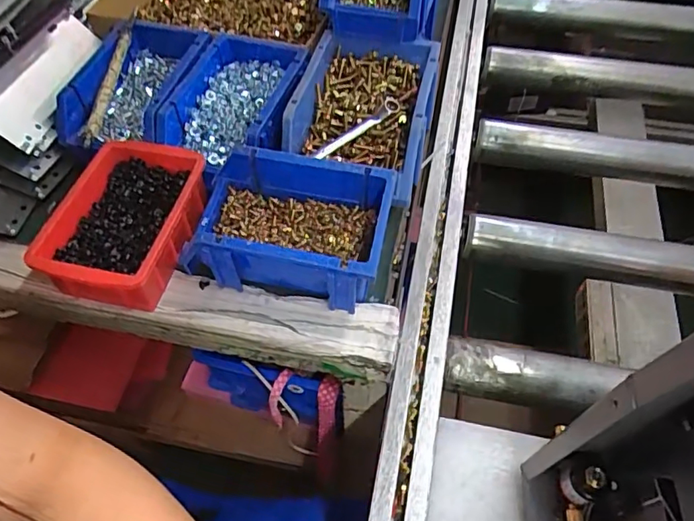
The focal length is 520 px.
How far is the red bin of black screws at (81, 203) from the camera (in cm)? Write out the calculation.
Opposite edges: (160, 144), (83, 298)
Real size ≈ 14.9 cm
Size in the image = √((160 - 83)² + (298 - 144)²) = 172 px
Distance from the camera = focal length × real size / size in the image = 520 × 14.9 / 172 = 45.0 cm
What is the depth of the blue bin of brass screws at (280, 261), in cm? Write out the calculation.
Opposite edges: (204, 209), (383, 245)
Real size ≈ 15.1 cm
Size in the image = √((383 - 204)² + (245 - 209)²) = 183 px
Distance from the camera = focal length × real size / size in the image = 520 × 15.1 / 183 = 42.9 cm
